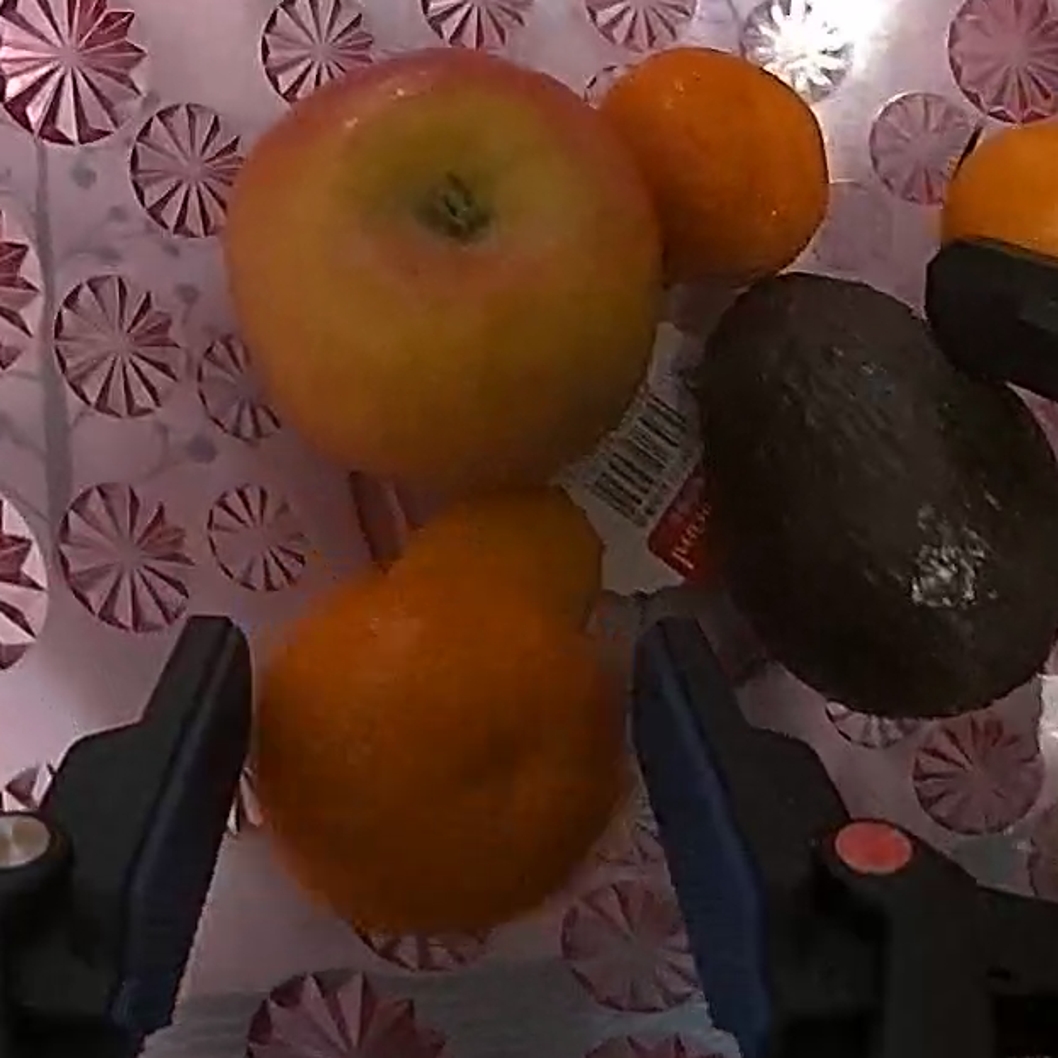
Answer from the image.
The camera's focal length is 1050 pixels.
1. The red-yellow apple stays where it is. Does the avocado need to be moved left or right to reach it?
Left.
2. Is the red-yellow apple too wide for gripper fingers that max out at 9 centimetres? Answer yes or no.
No.
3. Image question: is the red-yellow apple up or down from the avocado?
Up.
